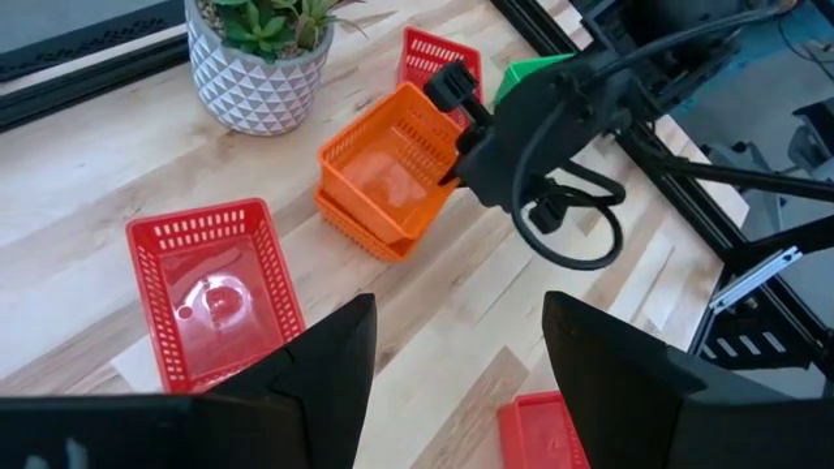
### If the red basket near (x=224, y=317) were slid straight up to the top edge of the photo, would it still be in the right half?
no

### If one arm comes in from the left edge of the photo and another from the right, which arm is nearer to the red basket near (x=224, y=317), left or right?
left

